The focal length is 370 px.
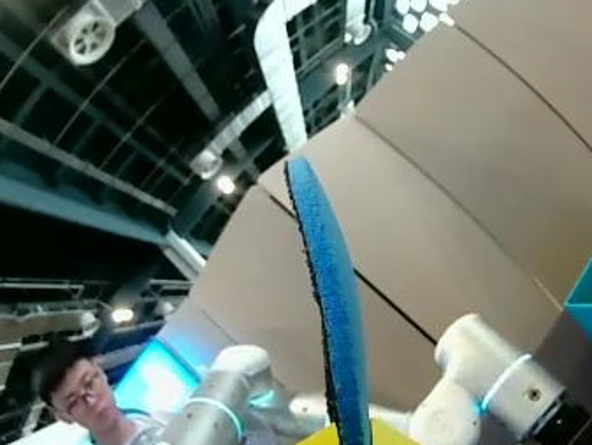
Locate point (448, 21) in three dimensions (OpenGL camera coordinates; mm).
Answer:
(794, 1185, -1767)

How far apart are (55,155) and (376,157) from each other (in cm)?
579.2

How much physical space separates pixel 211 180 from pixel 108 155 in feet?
7.299

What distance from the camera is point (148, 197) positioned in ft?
23.974

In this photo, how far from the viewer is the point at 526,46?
5.287 ft

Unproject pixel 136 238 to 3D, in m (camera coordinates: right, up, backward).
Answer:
(-3.215, -0.207, -6.952)

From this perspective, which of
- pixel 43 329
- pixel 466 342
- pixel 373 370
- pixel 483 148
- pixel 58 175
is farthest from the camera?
pixel 43 329

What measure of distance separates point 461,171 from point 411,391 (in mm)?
1175

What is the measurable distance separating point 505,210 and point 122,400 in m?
2.307

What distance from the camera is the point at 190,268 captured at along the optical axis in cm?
748.9

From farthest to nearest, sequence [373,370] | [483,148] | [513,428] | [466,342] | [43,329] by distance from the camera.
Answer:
[43,329], [483,148], [373,370], [466,342], [513,428]

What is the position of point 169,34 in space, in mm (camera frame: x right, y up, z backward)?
(-2190, 3165, -5369)

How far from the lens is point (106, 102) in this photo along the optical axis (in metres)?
5.788

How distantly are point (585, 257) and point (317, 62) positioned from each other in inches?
252.39

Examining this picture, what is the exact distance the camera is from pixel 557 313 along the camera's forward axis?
1693 millimetres

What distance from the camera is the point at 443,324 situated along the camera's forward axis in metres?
1.554

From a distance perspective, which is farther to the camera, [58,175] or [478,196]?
[58,175]

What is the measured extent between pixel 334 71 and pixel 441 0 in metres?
2.478

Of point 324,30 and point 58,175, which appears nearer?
point 58,175

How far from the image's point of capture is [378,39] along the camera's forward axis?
646.2cm

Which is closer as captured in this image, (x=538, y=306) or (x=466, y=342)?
(x=466, y=342)

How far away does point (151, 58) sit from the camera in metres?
5.878

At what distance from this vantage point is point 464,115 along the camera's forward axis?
1806 mm
